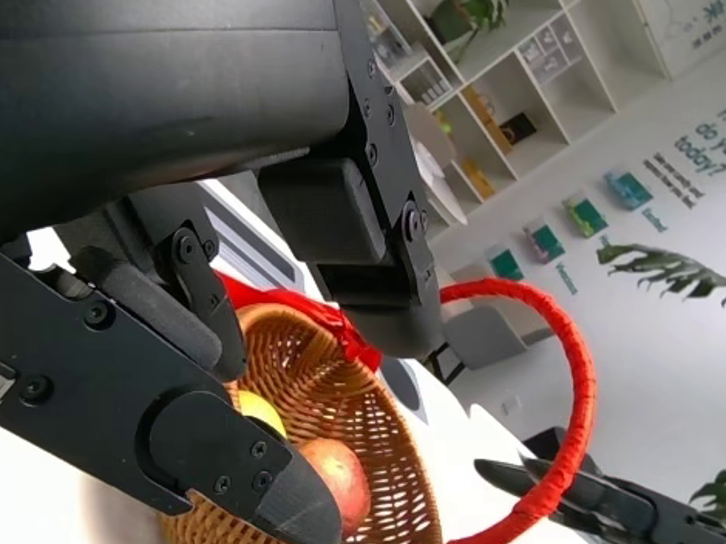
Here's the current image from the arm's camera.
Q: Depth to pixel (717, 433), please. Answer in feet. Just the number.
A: 7.6
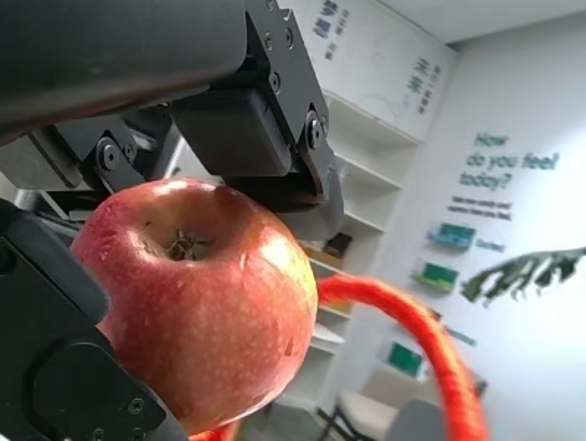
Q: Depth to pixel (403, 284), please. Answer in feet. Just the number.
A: 11.0
